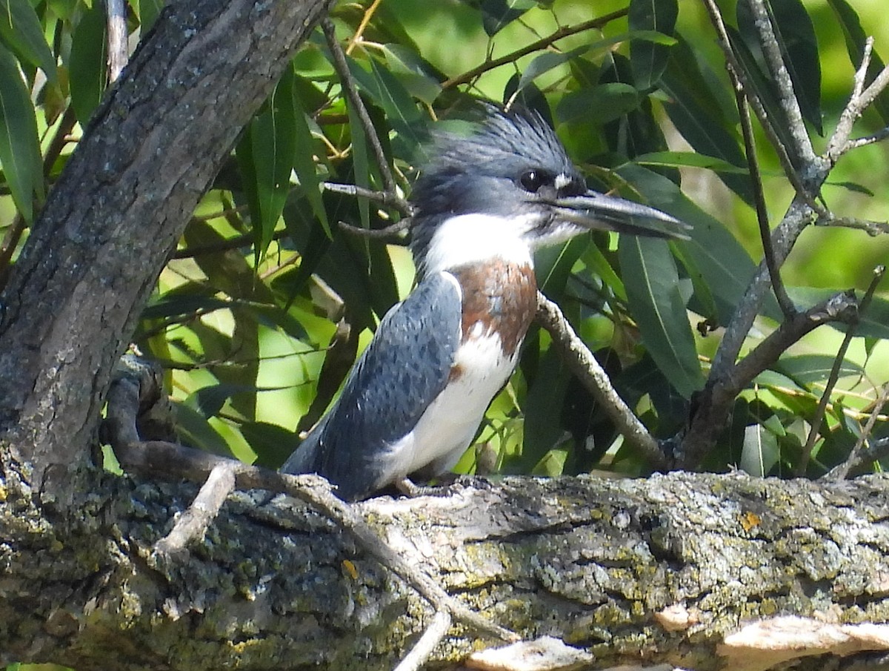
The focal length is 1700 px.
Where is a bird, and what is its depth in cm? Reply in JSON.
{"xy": [458, 301], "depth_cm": 83.3}
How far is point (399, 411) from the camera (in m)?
0.82
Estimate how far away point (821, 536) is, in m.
0.73
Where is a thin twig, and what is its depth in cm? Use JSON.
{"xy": [761, 200], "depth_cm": 75.8}
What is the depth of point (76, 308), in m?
0.56
